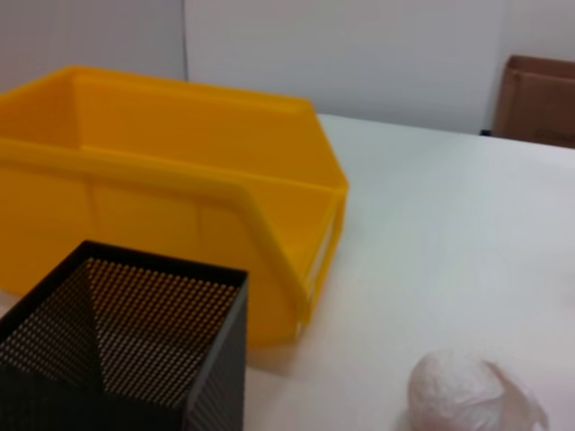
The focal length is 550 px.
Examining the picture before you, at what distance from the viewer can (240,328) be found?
21.4 cm

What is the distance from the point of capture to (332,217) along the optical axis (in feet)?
1.209

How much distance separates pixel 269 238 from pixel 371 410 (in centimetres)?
10.8

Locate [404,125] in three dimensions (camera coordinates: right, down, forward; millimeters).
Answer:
(162, -123, 722)

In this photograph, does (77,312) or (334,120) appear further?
(334,120)

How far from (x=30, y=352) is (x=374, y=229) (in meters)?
0.308

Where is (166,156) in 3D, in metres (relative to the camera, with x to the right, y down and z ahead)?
(-0.086, -0.046, 0.412)

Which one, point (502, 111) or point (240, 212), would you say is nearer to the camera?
point (240, 212)

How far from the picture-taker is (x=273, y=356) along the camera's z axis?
323 millimetres

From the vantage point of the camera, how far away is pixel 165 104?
392 mm

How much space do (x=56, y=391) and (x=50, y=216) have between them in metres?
0.166

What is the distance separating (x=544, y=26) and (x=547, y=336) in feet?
7.415

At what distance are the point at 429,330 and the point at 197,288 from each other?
183 millimetres

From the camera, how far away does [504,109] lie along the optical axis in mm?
2261

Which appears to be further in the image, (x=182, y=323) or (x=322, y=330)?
(x=322, y=330)

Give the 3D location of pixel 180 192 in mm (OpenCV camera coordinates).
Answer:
(-51, -13, 274)

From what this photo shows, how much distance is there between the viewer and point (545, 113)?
2159mm

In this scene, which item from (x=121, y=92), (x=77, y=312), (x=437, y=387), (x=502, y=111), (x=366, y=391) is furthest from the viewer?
(x=502, y=111)

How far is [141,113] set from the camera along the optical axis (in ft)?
1.314

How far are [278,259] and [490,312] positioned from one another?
173mm

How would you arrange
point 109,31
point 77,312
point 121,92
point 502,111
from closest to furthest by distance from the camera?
point 77,312 < point 121,92 < point 109,31 < point 502,111

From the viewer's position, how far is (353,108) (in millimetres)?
727

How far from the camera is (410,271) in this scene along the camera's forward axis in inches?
15.96
